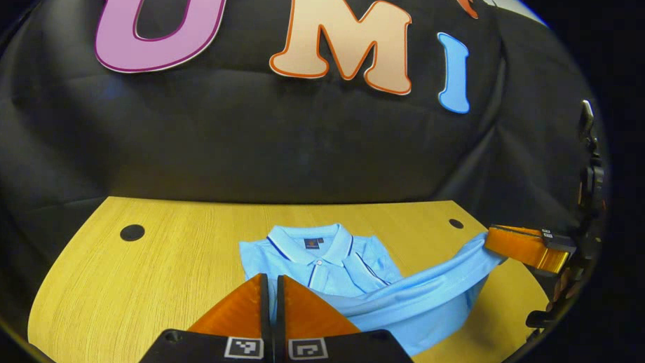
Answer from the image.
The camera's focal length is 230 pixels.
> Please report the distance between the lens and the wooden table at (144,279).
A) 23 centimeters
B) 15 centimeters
A
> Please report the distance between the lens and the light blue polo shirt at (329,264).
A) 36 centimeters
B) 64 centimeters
A
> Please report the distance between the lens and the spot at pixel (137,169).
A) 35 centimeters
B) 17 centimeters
A
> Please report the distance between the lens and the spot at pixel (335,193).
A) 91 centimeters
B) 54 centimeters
B
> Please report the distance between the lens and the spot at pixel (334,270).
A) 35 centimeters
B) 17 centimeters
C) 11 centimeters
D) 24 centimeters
A
